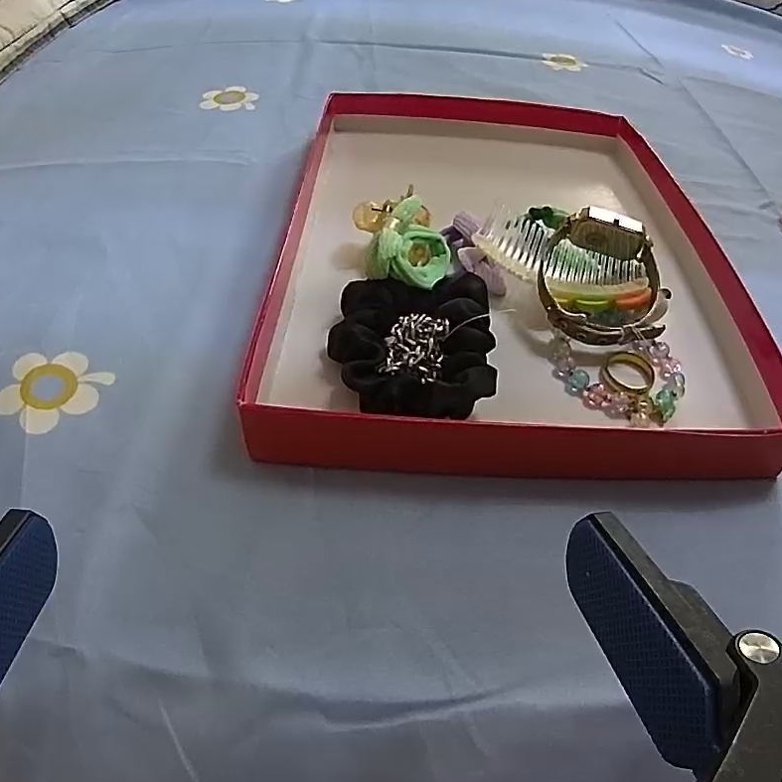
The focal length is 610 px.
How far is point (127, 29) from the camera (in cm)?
61.1
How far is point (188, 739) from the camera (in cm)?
14.0
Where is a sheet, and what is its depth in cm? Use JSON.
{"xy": [326, 716], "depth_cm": 14.3}
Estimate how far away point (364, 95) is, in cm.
39.4
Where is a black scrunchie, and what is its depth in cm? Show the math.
Position in the image: (370, 304)
Opposite edges: (328, 355), (494, 343)
Size in pixels = sqrt((494 - 328)**2 + (355 - 343)**2) = 166 px
Actual size ~ 6.3 cm
Depth = focal length * actual size / size in pixels = 610 * 6.3 / 166 = 23.2 cm
